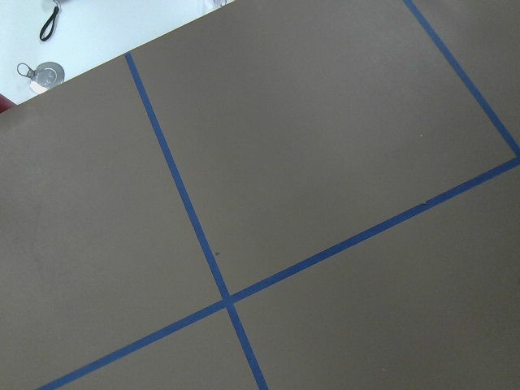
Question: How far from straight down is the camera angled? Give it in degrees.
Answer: 17°

